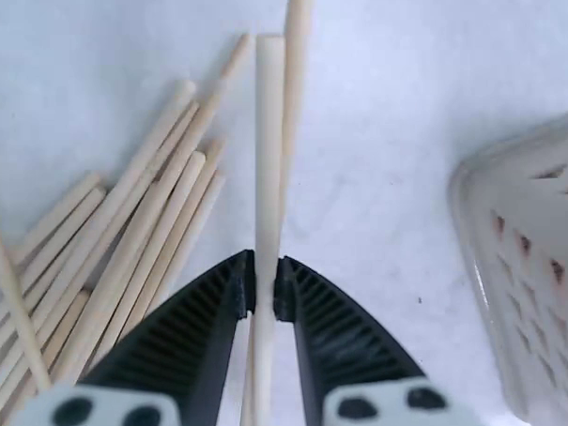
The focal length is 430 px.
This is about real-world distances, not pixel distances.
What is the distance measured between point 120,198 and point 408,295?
0.426ft

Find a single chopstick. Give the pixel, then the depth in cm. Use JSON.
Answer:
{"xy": [268, 159], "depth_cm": 11.8}

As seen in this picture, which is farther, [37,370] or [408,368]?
[37,370]

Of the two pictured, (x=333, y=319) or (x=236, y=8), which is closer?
(x=333, y=319)

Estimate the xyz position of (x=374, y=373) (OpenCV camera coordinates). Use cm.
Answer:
(1.8, 3.2, 8.5)

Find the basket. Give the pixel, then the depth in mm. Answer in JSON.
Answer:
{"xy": [533, 272], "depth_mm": 129}

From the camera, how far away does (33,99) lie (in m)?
0.159

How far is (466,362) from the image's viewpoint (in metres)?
0.203

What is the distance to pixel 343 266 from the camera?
0.607 ft

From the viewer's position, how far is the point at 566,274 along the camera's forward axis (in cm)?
10.9

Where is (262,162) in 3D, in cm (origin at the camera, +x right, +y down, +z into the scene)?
(-0.6, -1.4, 11.9)

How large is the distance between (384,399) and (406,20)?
13.0cm

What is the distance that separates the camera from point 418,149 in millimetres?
169

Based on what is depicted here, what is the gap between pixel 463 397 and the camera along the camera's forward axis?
0.689 feet

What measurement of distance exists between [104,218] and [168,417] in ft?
0.390

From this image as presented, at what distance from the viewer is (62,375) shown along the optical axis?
0.623 feet

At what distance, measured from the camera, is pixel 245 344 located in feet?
0.644

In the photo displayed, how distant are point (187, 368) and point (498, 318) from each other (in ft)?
0.477
